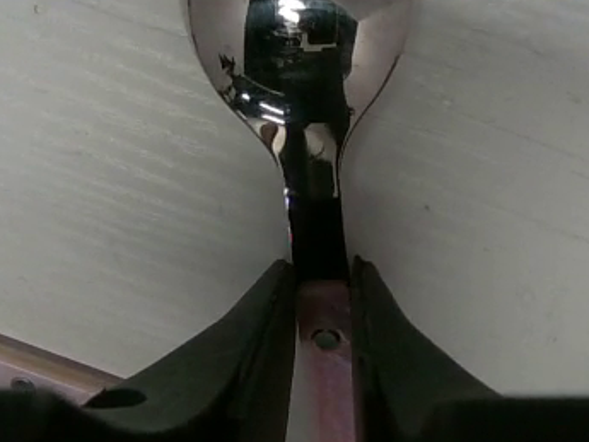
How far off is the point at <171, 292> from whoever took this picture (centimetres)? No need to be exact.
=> 16 centimetres
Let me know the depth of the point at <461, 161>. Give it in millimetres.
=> 138 millimetres
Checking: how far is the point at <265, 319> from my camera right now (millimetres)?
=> 108 millimetres
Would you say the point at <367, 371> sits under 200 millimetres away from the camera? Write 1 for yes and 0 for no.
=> 1
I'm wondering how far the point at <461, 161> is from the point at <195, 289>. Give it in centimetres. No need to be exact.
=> 7 centimetres
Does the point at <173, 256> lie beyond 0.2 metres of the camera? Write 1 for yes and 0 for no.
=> 0
